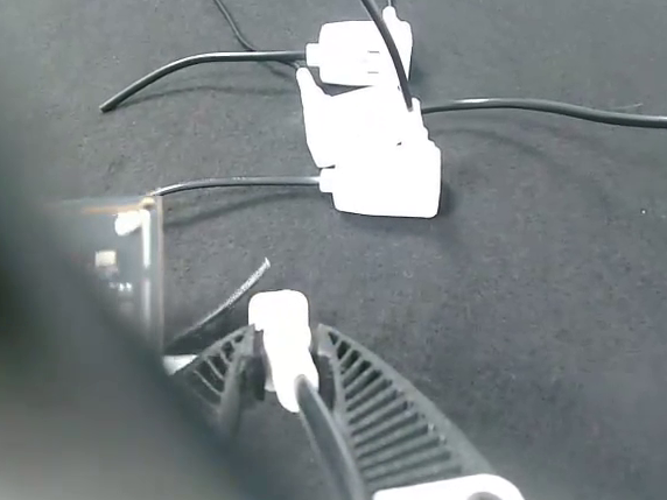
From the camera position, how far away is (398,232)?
23.3 centimetres

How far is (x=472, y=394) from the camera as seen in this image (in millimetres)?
201

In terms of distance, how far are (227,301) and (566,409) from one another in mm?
137

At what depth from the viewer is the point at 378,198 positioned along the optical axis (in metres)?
0.235

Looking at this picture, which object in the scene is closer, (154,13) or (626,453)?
(626,453)

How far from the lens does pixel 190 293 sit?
9.02 inches

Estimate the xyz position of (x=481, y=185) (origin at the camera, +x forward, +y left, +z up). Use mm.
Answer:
(239, -66, 29)

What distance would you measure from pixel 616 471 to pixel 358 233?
129 millimetres

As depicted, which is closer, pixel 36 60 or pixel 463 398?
pixel 463 398

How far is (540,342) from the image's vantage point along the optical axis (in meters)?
0.207

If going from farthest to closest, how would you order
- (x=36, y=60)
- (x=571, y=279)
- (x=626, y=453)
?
(x=36, y=60), (x=571, y=279), (x=626, y=453)

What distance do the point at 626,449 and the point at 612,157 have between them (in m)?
0.123

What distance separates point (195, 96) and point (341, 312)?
14.5 cm

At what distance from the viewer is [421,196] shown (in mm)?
233

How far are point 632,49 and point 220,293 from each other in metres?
0.231

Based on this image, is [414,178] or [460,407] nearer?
[460,407]

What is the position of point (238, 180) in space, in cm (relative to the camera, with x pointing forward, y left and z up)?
(25.1, 4.5, 3.3)

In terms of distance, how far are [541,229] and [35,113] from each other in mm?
265

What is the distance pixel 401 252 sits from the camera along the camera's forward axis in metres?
0.228

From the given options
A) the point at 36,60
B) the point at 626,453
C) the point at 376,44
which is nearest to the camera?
the point at 626,453

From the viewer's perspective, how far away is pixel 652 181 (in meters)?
0.233

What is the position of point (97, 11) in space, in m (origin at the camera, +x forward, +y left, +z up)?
(0.317, 0.143, 0.145)

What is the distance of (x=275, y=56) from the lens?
28.3cm
